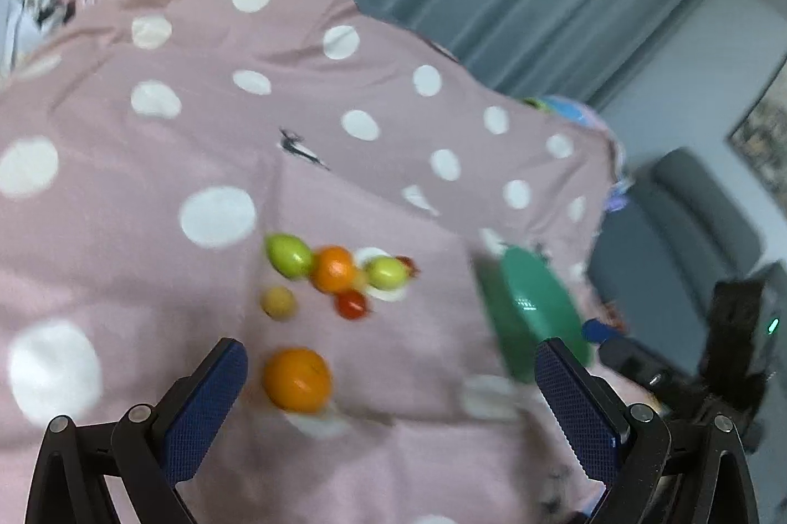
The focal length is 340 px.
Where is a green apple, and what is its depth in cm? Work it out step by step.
Location: (289, 253)
Endpoints: (289, 235), (289, 278)
Size in the image = 278 - 235 = 43 px
Physical size ≈ 3.8 cm
Distance from the camera = focal length × physical size / size in the image = 340 × 3.8 / 43 = 30.0 cm
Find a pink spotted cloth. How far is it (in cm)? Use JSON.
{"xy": [119, 188], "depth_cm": 22.1}
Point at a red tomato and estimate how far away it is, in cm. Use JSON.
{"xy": [351, 303], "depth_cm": 29.9}
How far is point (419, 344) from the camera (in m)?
0.338
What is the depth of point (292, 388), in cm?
19.5
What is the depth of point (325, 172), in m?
0.386
